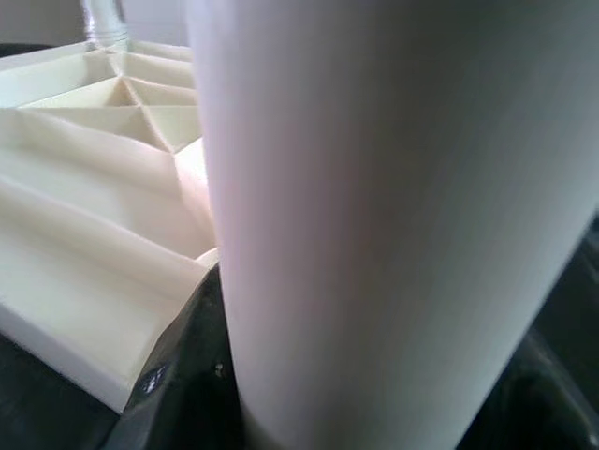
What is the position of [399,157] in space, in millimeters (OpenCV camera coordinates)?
(12, -7, 44)

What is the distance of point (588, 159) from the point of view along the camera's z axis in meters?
0.04

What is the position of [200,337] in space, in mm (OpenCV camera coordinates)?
(-16, 19, 61)

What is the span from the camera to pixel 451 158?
0.144 feet

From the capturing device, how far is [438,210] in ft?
0.15

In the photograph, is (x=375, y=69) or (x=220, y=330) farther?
(x=220, y=330)

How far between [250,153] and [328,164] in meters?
0.01

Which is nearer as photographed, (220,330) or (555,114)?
(555,114)

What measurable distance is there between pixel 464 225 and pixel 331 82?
24mm

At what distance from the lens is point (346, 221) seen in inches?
1.93

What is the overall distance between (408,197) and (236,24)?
0.094 ft

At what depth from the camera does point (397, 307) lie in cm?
5.4

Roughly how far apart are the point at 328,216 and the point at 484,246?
0.02 meters

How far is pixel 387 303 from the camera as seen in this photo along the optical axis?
53mm

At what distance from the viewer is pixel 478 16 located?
38 millimetres

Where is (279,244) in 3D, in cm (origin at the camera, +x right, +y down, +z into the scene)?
(-0.3, 0.3, 5.3)

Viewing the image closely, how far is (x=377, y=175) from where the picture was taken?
0.05 m

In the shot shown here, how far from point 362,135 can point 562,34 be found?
0.87 inches

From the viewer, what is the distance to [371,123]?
0.04 metres
